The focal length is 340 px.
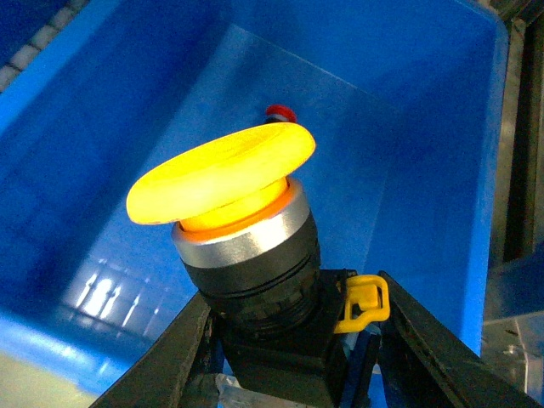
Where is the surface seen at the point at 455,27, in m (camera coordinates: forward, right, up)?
(0.389, 0.212, 0.210)

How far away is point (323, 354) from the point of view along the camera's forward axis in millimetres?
67

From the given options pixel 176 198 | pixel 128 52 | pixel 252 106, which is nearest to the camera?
pixel 176 198

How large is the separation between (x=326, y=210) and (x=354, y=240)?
48 mm

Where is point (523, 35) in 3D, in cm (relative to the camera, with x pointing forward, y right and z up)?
(69.8, 52.1, 36.0)

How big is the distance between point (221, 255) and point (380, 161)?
0.440 metres

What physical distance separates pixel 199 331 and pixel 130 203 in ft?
0.098

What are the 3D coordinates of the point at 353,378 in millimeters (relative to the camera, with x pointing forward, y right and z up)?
(77, 18, -39)

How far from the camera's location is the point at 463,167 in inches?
12.38

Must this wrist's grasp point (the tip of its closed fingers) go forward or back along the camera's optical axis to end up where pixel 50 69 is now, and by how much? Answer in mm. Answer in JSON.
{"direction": "forward", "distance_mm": 111}

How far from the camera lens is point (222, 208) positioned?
6.6 cm

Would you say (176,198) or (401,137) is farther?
(401,137)

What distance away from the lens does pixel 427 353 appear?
0.067 metres

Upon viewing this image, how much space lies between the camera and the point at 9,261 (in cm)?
24.4

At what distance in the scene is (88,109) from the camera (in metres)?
0.260

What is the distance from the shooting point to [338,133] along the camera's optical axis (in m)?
0.470

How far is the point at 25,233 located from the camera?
0.248 metres

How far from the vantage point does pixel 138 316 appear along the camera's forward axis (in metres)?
0.308

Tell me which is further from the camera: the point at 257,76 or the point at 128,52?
the point at 257,76

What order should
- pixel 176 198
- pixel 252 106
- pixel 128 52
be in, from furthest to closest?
pixel 252 106 > pixel 128 52 > pixel 176 198

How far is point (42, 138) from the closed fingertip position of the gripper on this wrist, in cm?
21.3

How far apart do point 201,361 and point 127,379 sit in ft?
0.044

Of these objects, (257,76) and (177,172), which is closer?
(177,172)

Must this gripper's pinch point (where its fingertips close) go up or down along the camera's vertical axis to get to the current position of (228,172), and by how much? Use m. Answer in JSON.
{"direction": "up", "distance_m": 0.029}

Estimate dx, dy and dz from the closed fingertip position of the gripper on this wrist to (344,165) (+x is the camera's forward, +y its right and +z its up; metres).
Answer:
(0.351, 0.088, 0.080)

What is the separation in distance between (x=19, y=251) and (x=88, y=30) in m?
0.169

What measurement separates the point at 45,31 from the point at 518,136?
742 millimetres
